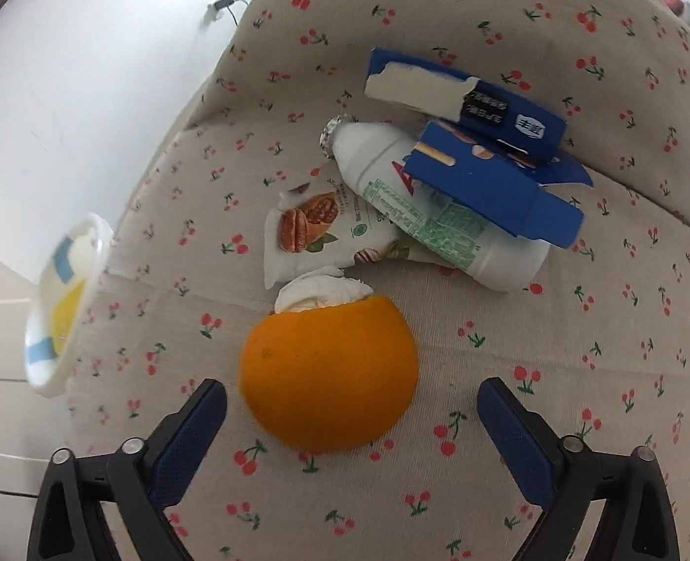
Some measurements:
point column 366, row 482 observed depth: 0.102 m.
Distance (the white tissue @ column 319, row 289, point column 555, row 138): 0.121 m.
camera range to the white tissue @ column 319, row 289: 0.113 m.
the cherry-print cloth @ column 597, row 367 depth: 0.102 m.
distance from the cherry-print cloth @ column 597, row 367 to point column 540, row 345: 0.036 m.
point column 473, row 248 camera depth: 0.109 m.
